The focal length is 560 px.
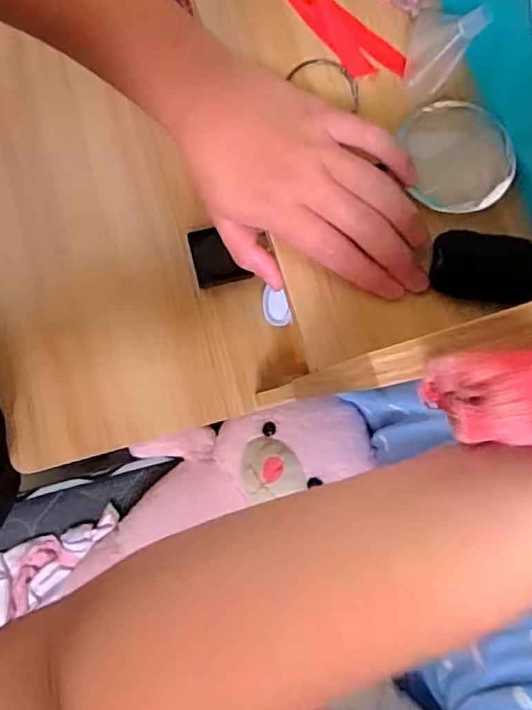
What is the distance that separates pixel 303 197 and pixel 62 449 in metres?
0.508

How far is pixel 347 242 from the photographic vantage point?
35.3 centimetres

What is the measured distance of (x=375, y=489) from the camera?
0.768ft

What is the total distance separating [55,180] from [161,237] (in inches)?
8.80

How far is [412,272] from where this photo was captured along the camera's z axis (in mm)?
362

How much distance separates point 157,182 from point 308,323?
58.3 centimetres

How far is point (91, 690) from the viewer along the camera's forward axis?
0.843 ft

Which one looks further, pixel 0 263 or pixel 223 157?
pixel 0 263

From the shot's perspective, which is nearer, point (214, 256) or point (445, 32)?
point (445, 32)

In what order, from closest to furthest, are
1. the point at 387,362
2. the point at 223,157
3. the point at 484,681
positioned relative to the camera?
the point at 387,362 → the point at 223,157 → the point at 484,681

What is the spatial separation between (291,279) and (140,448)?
2.351 ft

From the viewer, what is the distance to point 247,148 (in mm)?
342

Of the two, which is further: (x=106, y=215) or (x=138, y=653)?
(x=106, y=215)

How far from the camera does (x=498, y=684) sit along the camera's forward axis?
64.7 cm

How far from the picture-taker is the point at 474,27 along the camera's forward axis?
1.169 feet

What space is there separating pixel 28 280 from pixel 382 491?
0.925 meters

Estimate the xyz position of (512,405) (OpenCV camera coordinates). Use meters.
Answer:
(0.066, 0.012, 0.166)

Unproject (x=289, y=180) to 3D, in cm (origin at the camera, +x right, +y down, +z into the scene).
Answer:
(1.4, -11.1, 34.3)

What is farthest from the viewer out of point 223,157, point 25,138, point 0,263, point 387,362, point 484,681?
point 0,263

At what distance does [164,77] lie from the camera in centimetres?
32.3

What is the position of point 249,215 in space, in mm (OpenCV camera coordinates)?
(-12, -93, 358)

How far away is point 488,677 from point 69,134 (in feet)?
2.972

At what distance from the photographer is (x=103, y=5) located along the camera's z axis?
28.8cm
